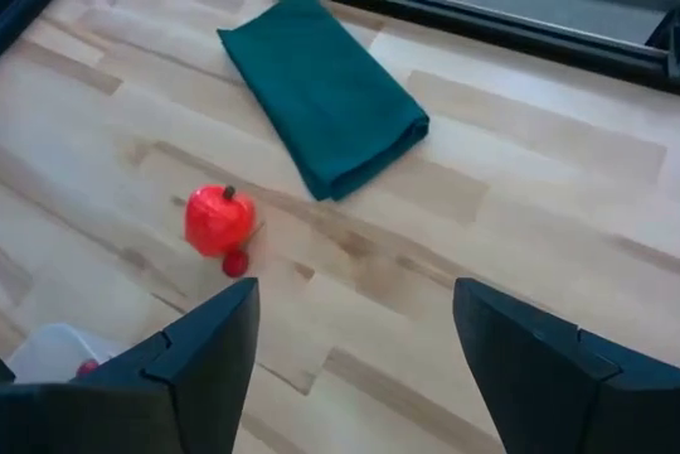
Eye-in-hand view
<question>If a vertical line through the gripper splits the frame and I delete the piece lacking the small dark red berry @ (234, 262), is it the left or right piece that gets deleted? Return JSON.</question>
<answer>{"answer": "right"}</answer>
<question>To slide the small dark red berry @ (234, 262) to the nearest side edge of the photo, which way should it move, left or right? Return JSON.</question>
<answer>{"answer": "left"}</answer>
